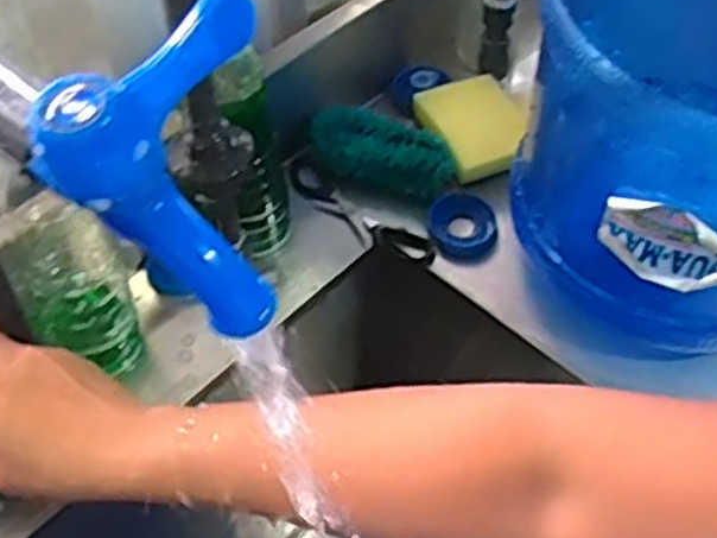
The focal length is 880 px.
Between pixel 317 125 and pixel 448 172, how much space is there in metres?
0.119

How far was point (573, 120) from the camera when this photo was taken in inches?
20.63

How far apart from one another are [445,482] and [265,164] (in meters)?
0.341

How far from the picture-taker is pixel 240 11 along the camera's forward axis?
23.4 cm

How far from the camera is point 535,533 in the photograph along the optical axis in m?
0.370

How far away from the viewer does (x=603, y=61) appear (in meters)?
0.471

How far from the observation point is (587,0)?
1.529 feet

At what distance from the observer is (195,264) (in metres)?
0.260

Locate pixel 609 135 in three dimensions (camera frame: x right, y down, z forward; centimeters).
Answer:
(15.0, -7.9, 50.5)

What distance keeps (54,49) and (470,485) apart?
1.607ft

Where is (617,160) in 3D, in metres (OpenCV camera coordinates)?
(0.156, -0.065, 0.510)

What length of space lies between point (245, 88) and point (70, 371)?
0.215m

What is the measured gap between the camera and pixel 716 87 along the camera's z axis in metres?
0.434

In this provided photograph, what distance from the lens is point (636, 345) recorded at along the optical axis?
61.6cm

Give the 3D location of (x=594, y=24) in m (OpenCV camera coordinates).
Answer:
(0.130, -0.135, 0.466)

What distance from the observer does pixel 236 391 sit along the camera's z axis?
0.659 meters
